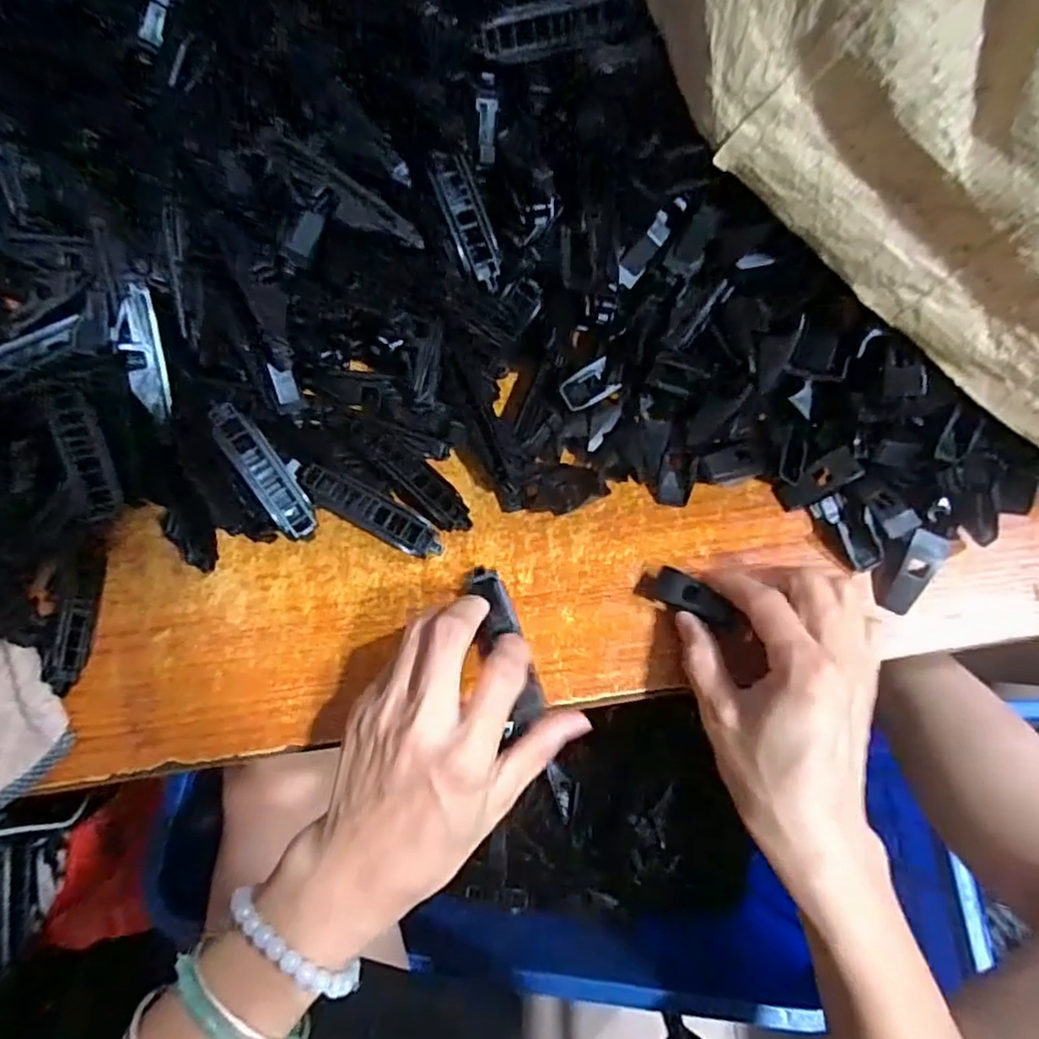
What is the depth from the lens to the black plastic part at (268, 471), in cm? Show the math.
Edges: (214, 404), (310, 536)
Actual size across the line of sight ≈ 8.3 cm
Apparent size = √((310 - 214)² + (536 - 404)²) = 163 px
Focal length ≈ 660 px
Depth = focal length · actual size / apparent size = 660 · 8.3 / 163 = 33.6 cm
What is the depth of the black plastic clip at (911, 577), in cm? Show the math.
Edges: (932, 531), (878, 605)
Actual size across the line of sight ≈ 4.6 cm
Apparent size = √((932 - 878)² + (605 - 531)²) = 92 px
Depth = focal length · actual size / apparent size = 660 · 4.6 / 92 = 33.0 cm
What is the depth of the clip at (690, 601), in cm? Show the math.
Edges: (643, 573), (745, 625)
Actual size across the line of sight ≈ 5.7 cm
Apparent size = √((745 - 643)² + (625 - 573)²) = 114 px
Depth = focal length · actual size / apparent size = 660 · 5.7 / 114 = 33.0 cm
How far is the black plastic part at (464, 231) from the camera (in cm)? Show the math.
Edges: (442, 152), (493, 293)
Actual size across the line of sight ≈ 7.2 cm
Apparent size = √((493 - 442)² + (293 - 152)²) = 150 px
Depth = focal length · actual size / apparent size = 660 · 7.2 / 150 = 31.7 cm
